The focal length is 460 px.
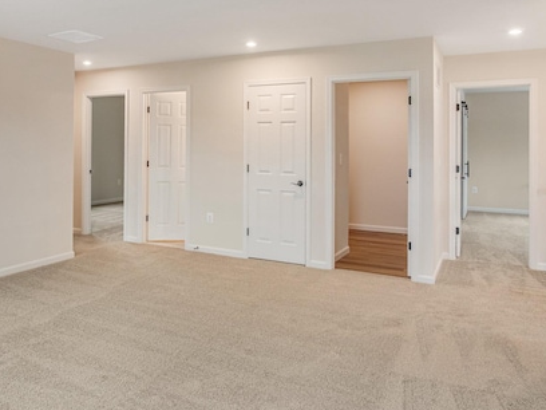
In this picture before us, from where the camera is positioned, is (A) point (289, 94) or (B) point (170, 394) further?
(A) point (289, 94)

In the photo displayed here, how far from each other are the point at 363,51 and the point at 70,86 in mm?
3308

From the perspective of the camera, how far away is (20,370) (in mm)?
2563

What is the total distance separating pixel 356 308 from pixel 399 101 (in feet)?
15.0

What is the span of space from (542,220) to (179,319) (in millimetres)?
4171

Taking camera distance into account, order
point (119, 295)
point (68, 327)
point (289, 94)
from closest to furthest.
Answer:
point (68, 327), point (119, 295), point (289, 94)

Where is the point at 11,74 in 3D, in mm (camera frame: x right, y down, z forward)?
(-2676, -1336, 4436)

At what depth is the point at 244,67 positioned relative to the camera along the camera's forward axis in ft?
17.6

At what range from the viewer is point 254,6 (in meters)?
3.52

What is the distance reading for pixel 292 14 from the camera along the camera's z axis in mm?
3760

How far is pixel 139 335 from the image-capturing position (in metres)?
3.15

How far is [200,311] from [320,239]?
1.90m

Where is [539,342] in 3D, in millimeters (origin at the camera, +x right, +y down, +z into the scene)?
(1782, 921, 3377)

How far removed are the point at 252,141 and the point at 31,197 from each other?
2543 millimetres

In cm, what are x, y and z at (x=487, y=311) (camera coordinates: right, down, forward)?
(172, 85, 399)

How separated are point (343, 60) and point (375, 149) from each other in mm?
3003

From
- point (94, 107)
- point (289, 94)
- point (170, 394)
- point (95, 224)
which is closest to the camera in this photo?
point (170, 394)

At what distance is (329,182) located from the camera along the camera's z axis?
200 inches

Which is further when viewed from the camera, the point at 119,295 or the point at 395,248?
the point at 395,248

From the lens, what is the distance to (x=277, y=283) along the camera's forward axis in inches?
179

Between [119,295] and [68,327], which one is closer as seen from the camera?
[68,327]

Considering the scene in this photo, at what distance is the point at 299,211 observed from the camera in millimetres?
5244

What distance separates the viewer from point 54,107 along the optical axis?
4.97m
